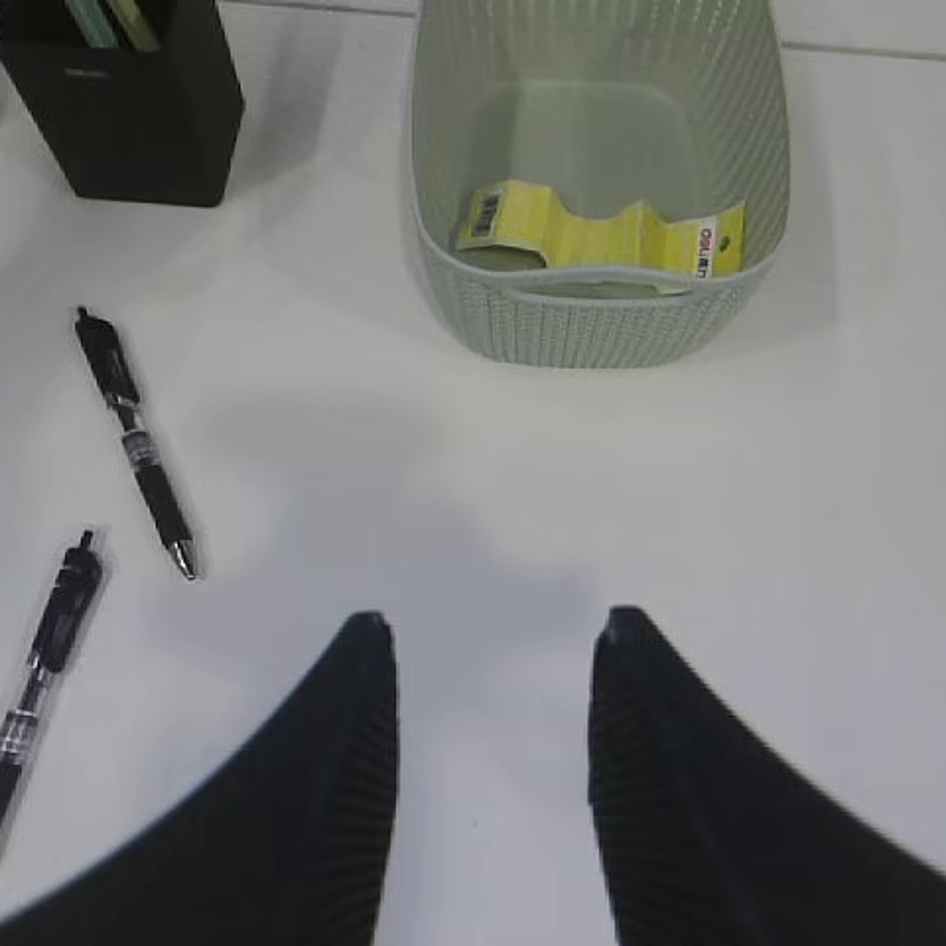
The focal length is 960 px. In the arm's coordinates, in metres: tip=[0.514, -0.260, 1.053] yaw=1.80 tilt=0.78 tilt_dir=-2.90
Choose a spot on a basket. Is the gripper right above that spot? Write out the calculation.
Basket: at (600, 176)
Spot straight below the gripper: (481, 743)
Offset right in the picture ≈ 0.063 m
Offset up in the picture ≈ 0.279 m
Picture right, in the arm's axes = (cos(yaw), sin(yaw)) = (cos(1.80), sin(1.80)) = (-0.227, 0.974)
Picture up, in the arm's axes = (-sin(yaw), cos(yaw)) = (-0.974, -0.227)
Move = offset right × picture right + offset up × picture up = 0.063 × (-0.227, 0.974) + 0.279 × (-0.974, -0.227) = (-0.286, -0.002) m
Goal = tip + move = (0.514, -0.260) + (-0.286, -0.002) = (0.228, -0.262) m
Length of the move = √((-0.286)² + (-0.002)²) = 0.286 m
Lined up (within 0.02 m)? 0.286 ≥ 0.02, so no
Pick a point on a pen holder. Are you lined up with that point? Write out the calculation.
Pen holder: at (119, 101)
Spot straight below the gripper: (481, 743)
Offset right in the picture ≈ -0.155 m
Offset up in the picture ≈ 0.267 m
Picture right, in the arm's axes = (cos(yaw), sin(yaw)) = (cos(1.80), sin(1.80)) = (-0.227, 0.974)
Picture up, in the arm's axes = (-sin(yaw), cos(yaw)) = (-0.974, -0.227)
Move = offset right × picture right + offset up × picture up = -0.155 × (-0.227, 0.974) + 0.267 × (-0.974, -0.227) = (-0.225, -0.212) m
Goal = tip + move = (0.514, -0.260) + (-0.225, -0.212) = (0.289, -0.472) m
Length of the move = √((-0.225)² + (-0.212)²) = 0.309 m
Lined up (within 0.02 m)? 0.309 ≥ 0.02, so no
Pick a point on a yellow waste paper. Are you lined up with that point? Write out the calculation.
Yellow waste paper: at (600, 231)
Spot straight below the gripper: (481, 743)
Offset right in the picture ≈ 0.060 m
Offset up in the picture ≈ 0.241 m
Picture right, in the arm's axes = (cos(yaw), sin(yaw)) = (cos(1.80), sin(1.80)) = (-0.227, 0.974)
Picture up, in the arm's axes = (-sin(yaw), cos(yaw)) = (-0.974, -0.227)
Move = offset right × picture right + offset up × picture up = 0.060 × (-0.227, 0.974) + 0.241 × (-0.974, -0.227) = (-0.248, 0.004) m
Goal = tip + move = (0.514, -0.260) + (-0.248, 0.004) = (0.266, -0.256) m
Length of the move = √((-0.248)² + 0.004²) = 0.248 m
Lined up (within 0.02 m)? 0.248 ≥ 0.02, so no
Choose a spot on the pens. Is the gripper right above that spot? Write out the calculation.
Pens: at (30, 722)
Spot straight below the gripper: (481, 743)
Offset right in the picture ≈ -0.172 m
Offset up in the picture ≈ 0.010 m
Picture right, in the arm's axes = (cos(yaw), sin(yaw)) = (cos(1.80), sin(1.80)) = (-0.227, 0.974)
Picture up, in the arm's axes = (-sin(yaw), cos(yaw)) = (-0.974, -0.227)
Move = offset right × picture right + offset up × picture up = -0.172 × (-0.227, 0.974) + 0.010 × (-0.974, -0.227) = (0.029, -0.170) m
Goal = tip + move = (0.514, -0.260) + (0.029, -0.170) = (0.543, -0.430) m
Length of the move = √(0.029² + (-0.170)²) = 0.172 m
Lined up (within 0.02 m)? 0.172 ≥ 0.02, so no
